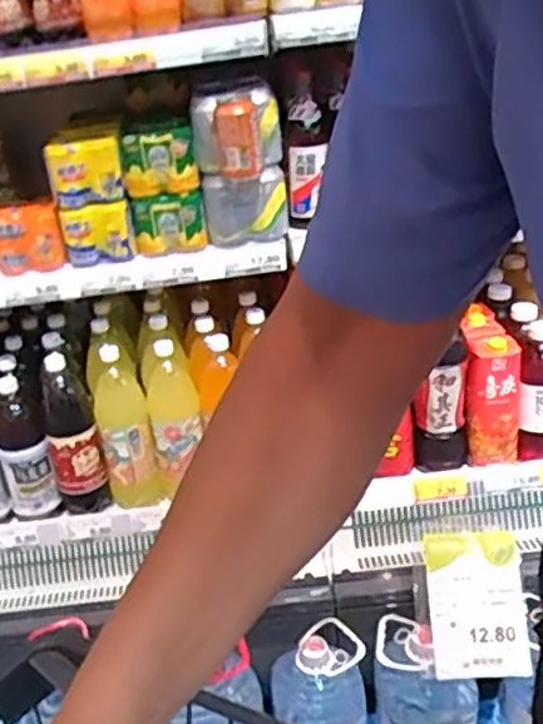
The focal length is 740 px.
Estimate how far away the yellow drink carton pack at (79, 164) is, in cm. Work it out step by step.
Opposite edges: (81, 124), (81, 207)
Physical size ≈ 13.2 cm
Size in the image = 207 - 124 = 83 px
Depth = focal length · physical size / size in the image = 740 · 13.2 / 83 = 117.7 cm
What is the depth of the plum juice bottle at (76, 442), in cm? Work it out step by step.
Opposite edges: (51, 351), (90, 512)
Physical size ≈ 27.8 cm
Size in the image = √((90 - 51)² + (512 - 351)²) = 166 px
Depth = focal length · physical size / size in the image = 740 · 27.8 / 166 = 123.9 cm
